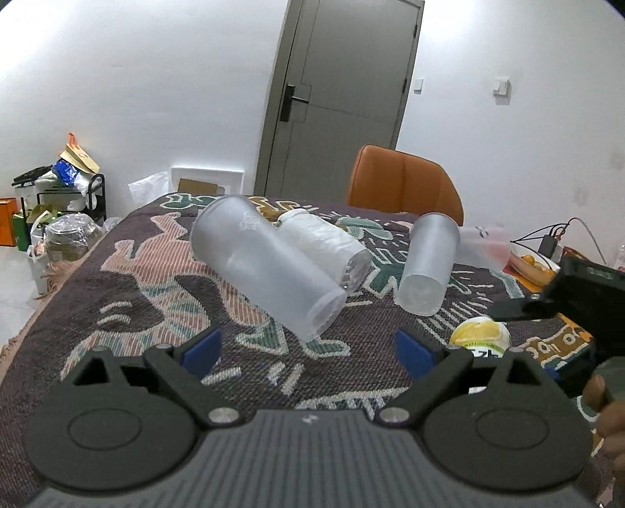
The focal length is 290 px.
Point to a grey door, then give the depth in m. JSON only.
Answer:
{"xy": [340, 94], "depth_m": 1.548}

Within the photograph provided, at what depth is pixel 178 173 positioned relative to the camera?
153.3 centimetres

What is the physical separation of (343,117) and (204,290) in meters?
1.658

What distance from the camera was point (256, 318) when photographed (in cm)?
25.3

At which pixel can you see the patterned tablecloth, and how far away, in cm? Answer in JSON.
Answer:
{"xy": [129, 289], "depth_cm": 24.1}

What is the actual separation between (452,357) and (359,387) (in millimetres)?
134

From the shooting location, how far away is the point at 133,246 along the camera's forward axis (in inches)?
12.27

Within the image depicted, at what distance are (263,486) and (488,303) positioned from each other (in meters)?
0.411

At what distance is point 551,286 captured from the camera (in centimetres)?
13.4

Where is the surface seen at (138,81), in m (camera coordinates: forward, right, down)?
(1.209, -0.979, -1.026)

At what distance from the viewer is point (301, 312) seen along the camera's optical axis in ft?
0.749

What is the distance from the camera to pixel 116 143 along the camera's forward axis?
1.345 meters

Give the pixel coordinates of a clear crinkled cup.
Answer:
[324, 242]

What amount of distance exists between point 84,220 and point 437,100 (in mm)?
1884

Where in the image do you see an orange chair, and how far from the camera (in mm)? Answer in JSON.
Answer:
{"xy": [402, 184], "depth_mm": 918}

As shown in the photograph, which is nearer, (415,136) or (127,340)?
(127,340)

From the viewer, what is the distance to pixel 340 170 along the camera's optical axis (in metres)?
1.786

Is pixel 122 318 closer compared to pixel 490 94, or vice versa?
pixel 122 318

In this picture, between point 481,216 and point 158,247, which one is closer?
point 158,247

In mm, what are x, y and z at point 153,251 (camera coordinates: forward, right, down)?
(309, -184, -12)

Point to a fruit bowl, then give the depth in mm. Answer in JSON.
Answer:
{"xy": [531, 266], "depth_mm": 494}

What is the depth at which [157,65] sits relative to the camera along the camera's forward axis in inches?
47.13

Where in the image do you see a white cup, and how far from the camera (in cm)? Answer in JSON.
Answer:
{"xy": [484, 248], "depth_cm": 43.1}
